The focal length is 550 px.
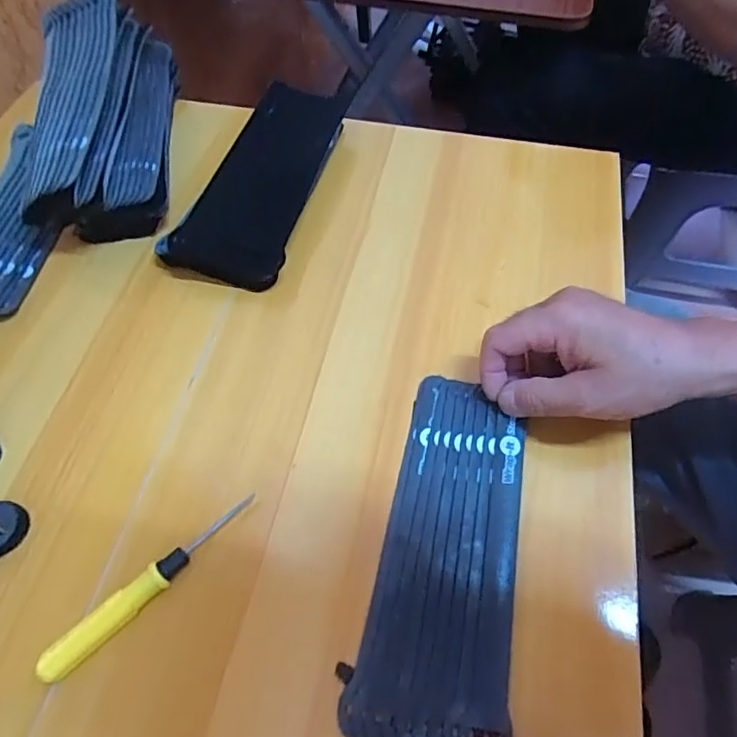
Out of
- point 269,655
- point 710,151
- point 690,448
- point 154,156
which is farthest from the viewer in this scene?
point 710,151

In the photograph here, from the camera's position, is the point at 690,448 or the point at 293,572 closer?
the point at 293,572

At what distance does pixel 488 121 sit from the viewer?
2.731 ft

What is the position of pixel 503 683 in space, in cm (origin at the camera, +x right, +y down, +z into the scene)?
(7.2, 16.1, 30.0)

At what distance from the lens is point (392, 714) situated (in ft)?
0.976

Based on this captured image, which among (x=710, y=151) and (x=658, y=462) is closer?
(x=658, y=462)

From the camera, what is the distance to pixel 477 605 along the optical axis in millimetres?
321

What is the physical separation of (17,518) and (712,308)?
3.505ft

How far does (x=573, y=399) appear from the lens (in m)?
0.311

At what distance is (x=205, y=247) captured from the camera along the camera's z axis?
419 mm

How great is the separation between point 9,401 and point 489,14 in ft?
1.932

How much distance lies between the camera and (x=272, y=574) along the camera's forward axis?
0.334 meters

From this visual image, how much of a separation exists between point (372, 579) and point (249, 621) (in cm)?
6.9

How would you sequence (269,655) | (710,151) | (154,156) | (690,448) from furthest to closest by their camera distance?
1. (710,151)
2. (154,156)
3. (690,448)
4. (269,655)

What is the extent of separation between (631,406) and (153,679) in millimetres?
289

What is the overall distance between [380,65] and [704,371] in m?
0.680

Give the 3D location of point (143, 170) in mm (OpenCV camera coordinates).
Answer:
(-177, -161, 443)

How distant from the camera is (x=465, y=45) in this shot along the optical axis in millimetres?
1060

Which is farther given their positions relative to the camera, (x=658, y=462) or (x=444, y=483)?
(x=658, y=462)

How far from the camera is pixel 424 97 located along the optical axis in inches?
48.34

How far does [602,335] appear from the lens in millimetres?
300

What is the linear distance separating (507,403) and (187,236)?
0.868 feet

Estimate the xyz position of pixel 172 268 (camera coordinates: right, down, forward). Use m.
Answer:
(-0.150, -0.081, 0.441)
